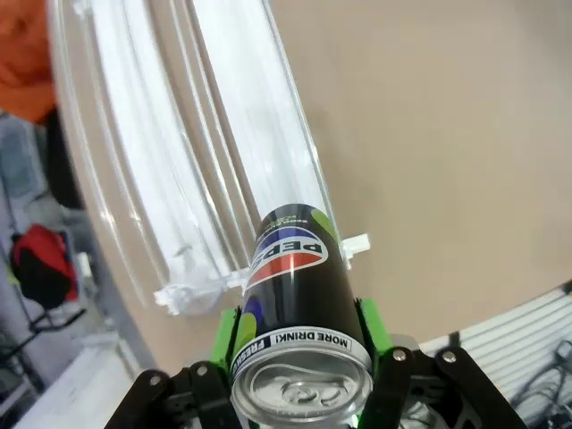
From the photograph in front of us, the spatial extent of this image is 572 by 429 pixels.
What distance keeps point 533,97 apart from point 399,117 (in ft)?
0.593

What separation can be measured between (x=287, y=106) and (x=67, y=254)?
1309 mm

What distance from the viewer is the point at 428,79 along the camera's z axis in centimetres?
28.4

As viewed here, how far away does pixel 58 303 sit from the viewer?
114.3 cm

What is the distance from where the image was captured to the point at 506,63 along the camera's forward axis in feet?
0.893

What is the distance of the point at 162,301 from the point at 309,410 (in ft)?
0.978

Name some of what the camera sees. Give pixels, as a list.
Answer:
- black can (295, 303)

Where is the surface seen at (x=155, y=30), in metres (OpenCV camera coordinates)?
(-0.142, -0.208, 0.270)

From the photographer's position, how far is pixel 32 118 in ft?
2.261

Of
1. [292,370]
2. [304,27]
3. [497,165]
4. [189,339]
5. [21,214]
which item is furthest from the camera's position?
[21,214]

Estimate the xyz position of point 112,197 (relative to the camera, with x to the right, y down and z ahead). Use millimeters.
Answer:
(-202, -38, 324)

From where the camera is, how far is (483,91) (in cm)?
28.4

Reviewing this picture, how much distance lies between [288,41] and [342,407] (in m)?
0.302

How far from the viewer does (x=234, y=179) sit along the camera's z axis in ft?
1.035

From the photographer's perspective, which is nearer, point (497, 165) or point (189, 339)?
point (497, 165)

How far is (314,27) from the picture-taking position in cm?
27.2

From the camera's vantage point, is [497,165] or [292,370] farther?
[497,165]

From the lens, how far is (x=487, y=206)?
0.321 m
